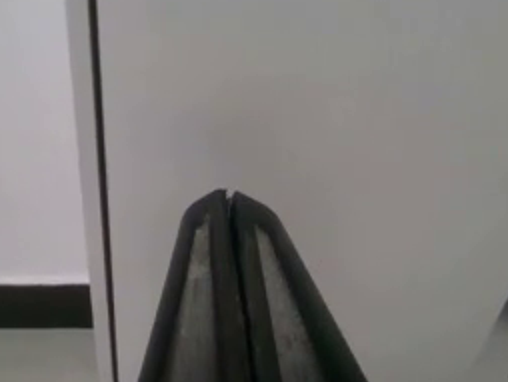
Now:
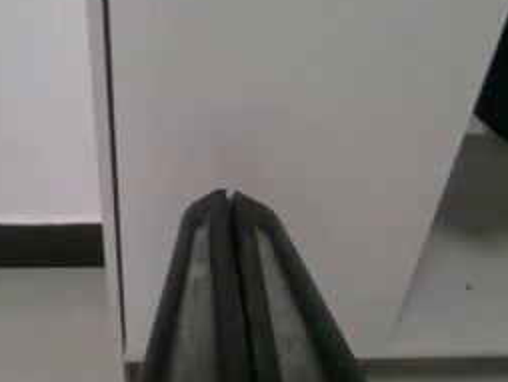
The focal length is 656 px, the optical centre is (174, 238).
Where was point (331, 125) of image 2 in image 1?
[371, 236]
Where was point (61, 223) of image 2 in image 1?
[50, 283]
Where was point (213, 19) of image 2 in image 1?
[227, 118]
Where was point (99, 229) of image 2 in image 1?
[93, 291]
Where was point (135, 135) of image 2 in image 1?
[126, 248]
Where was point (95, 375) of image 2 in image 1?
out of view
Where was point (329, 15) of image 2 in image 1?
[376, 113]
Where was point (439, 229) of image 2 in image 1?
hidden
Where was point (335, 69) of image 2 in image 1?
[380, 174]
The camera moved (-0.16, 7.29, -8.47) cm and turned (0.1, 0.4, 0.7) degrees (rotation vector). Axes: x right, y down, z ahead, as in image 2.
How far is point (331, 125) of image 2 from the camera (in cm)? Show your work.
Match in image 1: (371, 236)
Lens distortion: small
Corrected for the turn = (371, 236) rotated by (-0.1, -0.4, -0.7) degrees = (366, 235)
Parallax in y = 235 - 125 = 110 px
Pixels from centre = 235 - 238 = -3 px
Depth = (focal length · move down - pixels from centre · move ahead) / parallax = (656 · 7.29 - (-3) · (-8.47)) / 110 = (4782.24 - 25.41) / 110 = 4756.83 / 110 = 43.2 cm
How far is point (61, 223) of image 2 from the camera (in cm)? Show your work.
Match in image 1: (50, 283)
Lens distortion: small
Corrected for the turn = (50, 283) rotated by (-0.1, -0.4, -0.7) degrees = (46, 286)
Parallax in y = 286 - 223 = 63 px
Pixels from centre = 286 - 238 = 48 px
Depth = (focal length · move down - pixels from centre · move ahead) / parallax = (656 · 7.29 - 48 · (-8.47)) / 63 = (4782.24 - (-406.56)) / 63 = 5188.8 / 63 = 82.4 cm
